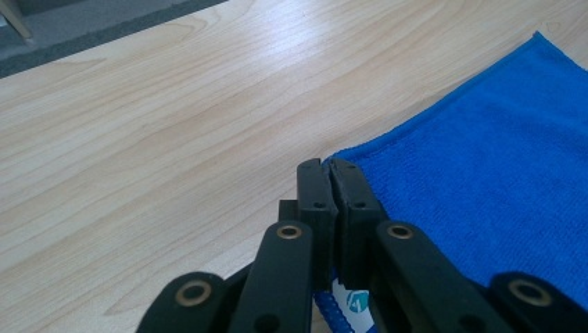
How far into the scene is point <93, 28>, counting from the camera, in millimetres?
1085 mm

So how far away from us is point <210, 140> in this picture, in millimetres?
190 mm

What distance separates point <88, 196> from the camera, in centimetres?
16.6 cm

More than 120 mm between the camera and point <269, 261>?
Nope

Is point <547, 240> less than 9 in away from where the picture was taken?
Yep

